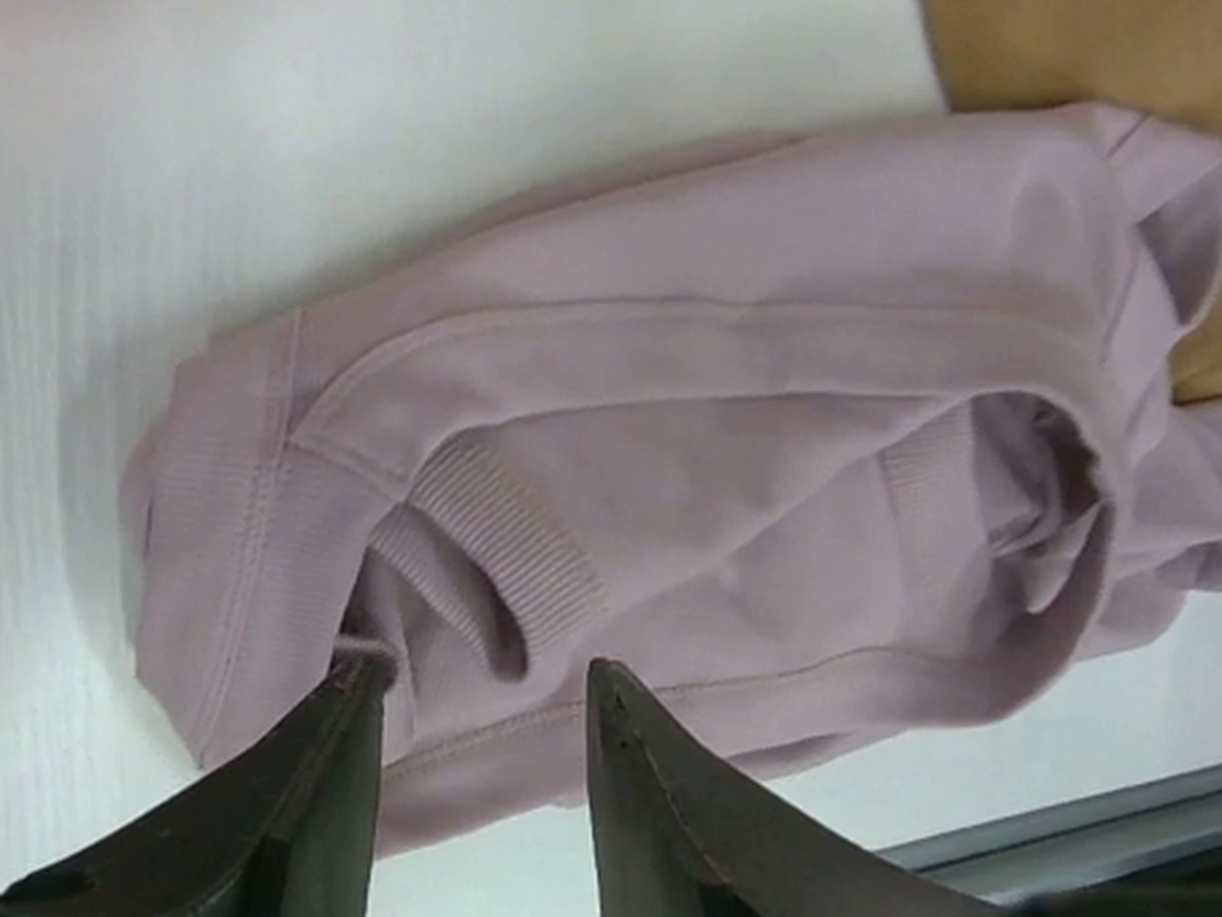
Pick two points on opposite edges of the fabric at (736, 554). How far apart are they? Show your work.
Physical size: about 17.4 cm
Edge pixels: (639, 173), (791, 768)
Size in pixels = sqrt((791 - 639)^2 + (768 - 173)^2) = 614 px
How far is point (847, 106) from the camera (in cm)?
29.6
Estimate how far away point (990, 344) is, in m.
0.270
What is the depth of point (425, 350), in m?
0.221
